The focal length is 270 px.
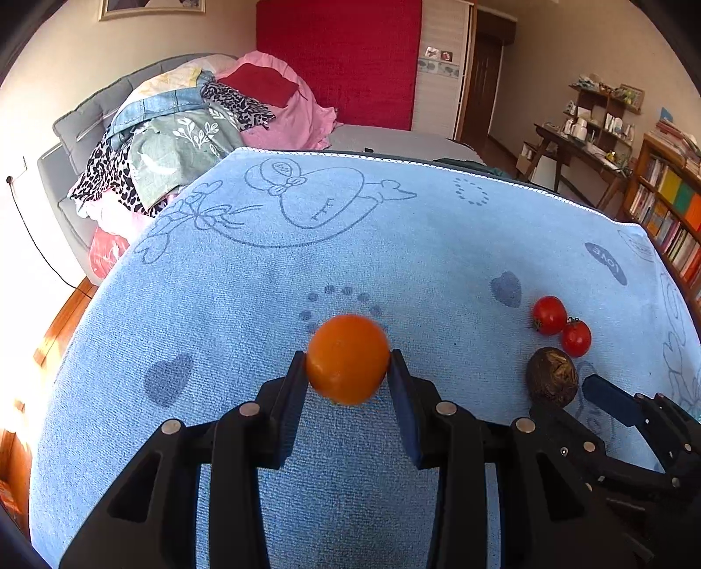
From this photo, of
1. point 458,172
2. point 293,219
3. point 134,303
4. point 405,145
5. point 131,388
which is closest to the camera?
point 131,388

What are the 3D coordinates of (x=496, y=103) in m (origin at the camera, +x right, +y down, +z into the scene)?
(2.874, -3.611, 3.704)

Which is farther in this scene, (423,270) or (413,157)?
(413,157)

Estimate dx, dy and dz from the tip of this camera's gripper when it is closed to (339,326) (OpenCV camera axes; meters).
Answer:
(-0.003, -0.018, -0.013)

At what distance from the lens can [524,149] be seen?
2231mm

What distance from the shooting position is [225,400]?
0.120 metres

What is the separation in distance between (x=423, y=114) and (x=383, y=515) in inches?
131.83

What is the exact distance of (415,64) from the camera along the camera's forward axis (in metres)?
1.970

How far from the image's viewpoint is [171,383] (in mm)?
120

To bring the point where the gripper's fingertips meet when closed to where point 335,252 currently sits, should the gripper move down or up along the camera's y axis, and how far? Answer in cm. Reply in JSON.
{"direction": "up", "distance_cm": 6.2}

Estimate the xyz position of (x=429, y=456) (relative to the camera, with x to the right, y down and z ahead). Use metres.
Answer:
(0.023, 0.048, 0.064)

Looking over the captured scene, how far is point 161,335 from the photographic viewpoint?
0.139 metres

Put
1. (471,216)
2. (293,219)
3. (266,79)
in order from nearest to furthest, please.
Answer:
(293,219)
(471,216)
(266,79)

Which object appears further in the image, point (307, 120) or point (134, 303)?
point (307, 120)

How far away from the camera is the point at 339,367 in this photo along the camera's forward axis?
104mm

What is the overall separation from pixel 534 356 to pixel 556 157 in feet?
9.689

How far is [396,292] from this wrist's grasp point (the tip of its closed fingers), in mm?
63

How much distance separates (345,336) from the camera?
0.113m

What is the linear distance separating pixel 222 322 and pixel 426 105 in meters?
3.288

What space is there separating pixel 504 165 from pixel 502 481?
376.4 cm

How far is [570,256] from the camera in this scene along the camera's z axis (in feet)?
0.730

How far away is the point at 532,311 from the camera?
164mm

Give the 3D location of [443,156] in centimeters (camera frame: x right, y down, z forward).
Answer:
(58.3, -80.9, 142.8)

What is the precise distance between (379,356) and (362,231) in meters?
0.125

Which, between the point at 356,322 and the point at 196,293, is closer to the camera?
the point at 356,322

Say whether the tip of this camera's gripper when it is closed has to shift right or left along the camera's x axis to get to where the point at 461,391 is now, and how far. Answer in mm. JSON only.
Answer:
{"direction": "right", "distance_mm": 62}

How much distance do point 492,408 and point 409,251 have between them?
0.415ft
